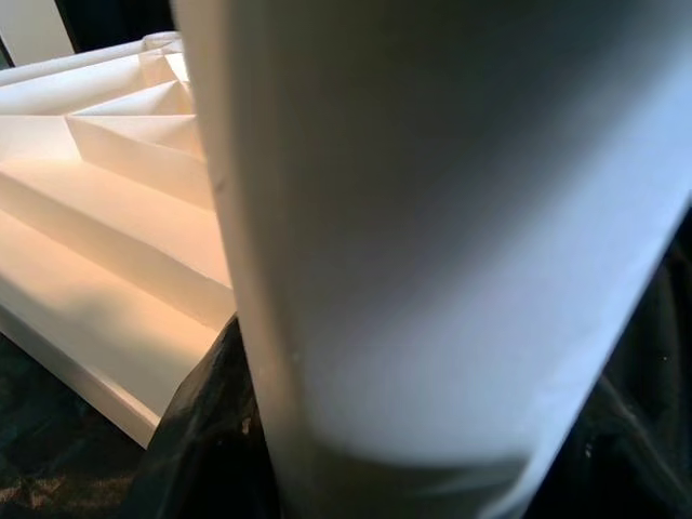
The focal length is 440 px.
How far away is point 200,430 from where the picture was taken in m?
0.058

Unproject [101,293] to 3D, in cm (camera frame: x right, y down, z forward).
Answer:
(-10.0, 1.6, 18.0)

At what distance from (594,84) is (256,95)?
0.112ft

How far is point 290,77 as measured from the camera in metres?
0.045

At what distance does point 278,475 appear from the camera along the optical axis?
2.42 inches

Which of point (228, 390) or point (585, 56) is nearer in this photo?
point (585, 56)

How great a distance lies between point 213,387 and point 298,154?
0.036m

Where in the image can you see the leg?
[433,216]

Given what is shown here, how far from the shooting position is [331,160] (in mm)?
48

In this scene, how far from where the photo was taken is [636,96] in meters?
0.044

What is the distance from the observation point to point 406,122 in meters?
0.045

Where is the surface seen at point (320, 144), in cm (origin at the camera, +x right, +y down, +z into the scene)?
(-0.3, -1.2, 4.7)

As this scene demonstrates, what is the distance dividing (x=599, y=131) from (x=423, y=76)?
0.76 inches

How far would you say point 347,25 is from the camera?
0.042 metres

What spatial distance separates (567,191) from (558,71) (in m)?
0.012

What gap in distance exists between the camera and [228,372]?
64 millimetres
